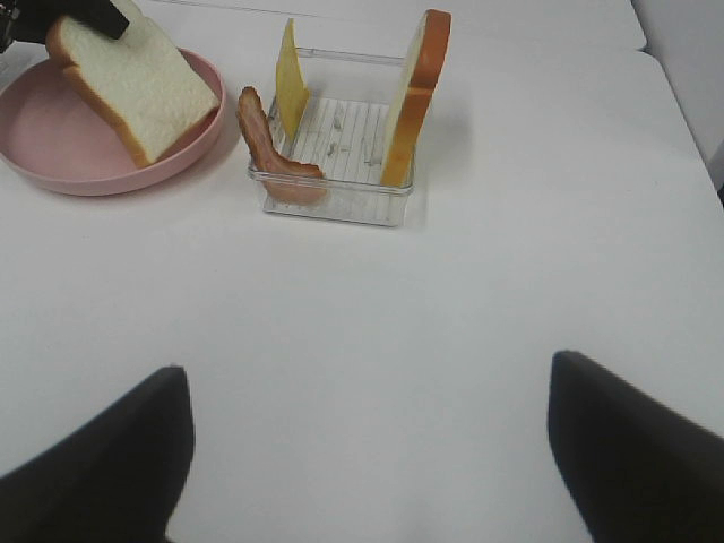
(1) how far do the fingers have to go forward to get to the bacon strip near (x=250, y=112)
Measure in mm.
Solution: ~346 millimetres.
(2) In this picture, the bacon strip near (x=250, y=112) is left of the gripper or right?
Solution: Left.
